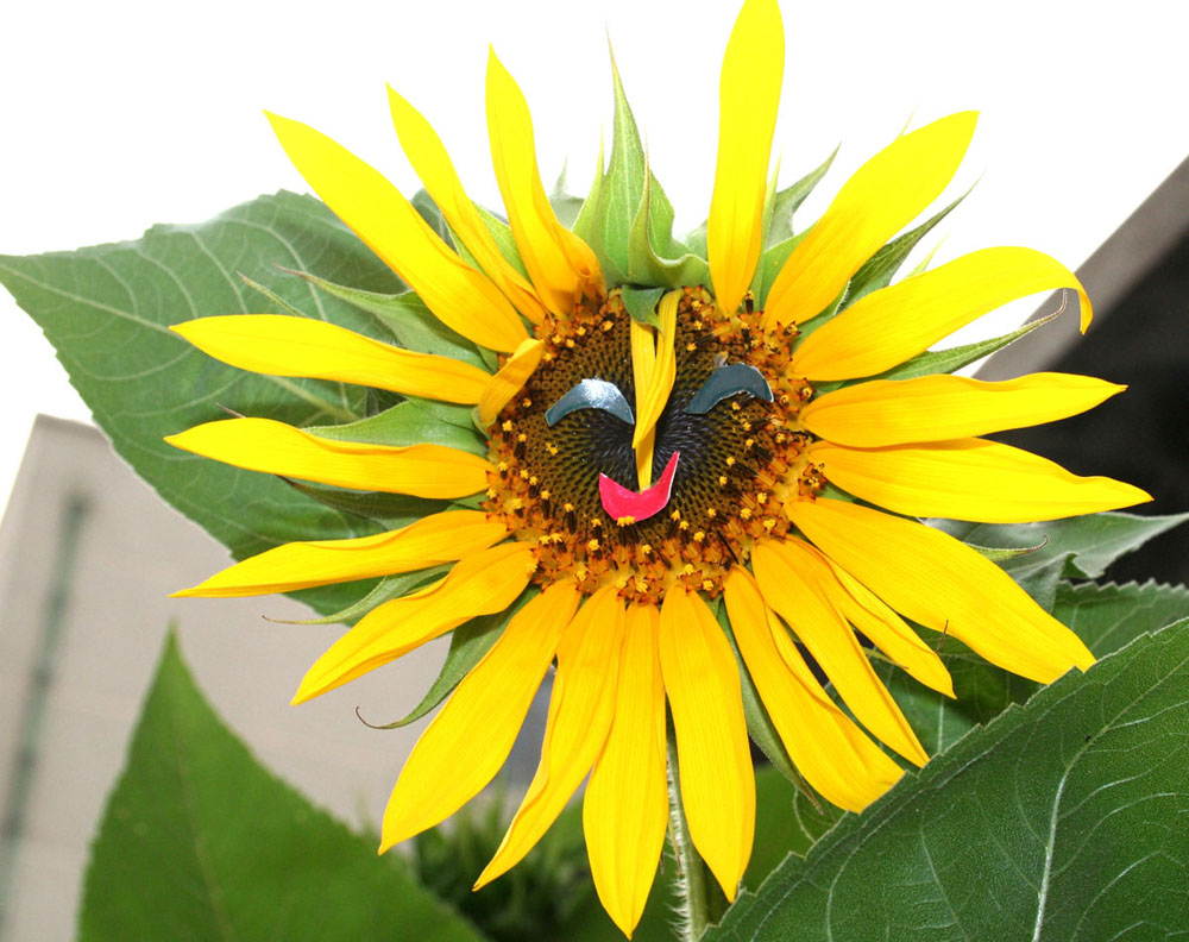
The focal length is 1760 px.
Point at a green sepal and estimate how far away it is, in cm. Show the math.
Position in the image: (634, 214)
Opposite edges: (612, 52), (653, 286)
Size in the image = √((653 - 612)² + (286 - 52)²) = 238 px
Physical size ≈ 5.5 cm
Distance from the camera = focal length × physical size / size in the image = 1760 × 5.5 / 238 = 40.7 cm
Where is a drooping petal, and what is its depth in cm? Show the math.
Position in the image: (970, 481)
Opposite edges: (811, 459), (1149, 500)
Size in the image = √((1149 - 811)² + (500 - 459)²) = 340 px
Physical size ≈ 7.4 cm
Distance from the camera = focal length × physical size / size in the image = 1760 × 7.4 / 340 = 38.3 cm
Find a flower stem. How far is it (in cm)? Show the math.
Position in the image: (689, 866)
Opposite edges: (670, 728), (700, 935)
Size in the image = √((700 - 670)² + (935 - 728)²) = 209 px
Physical size ≈ 4.8 cm
Distance from the camera = focal length × physical size / size in the image = 1760 × 4.8 / 209 = 40.4 cm
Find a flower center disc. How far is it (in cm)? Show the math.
Position in the image: (598, 443)
Opposite edges: (484, 507), (810, 395)
Size in the image = √((810 - 484)² + (507 - 395)²) = 345 px
Physical size ≈ 8.5 cm
Distance from the camera = focal length × physical size / size in the image = 1760 × 8.5 / 345 = 43.4 cm
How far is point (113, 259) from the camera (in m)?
0.470
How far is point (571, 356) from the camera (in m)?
0.433
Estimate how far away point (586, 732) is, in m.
0.397
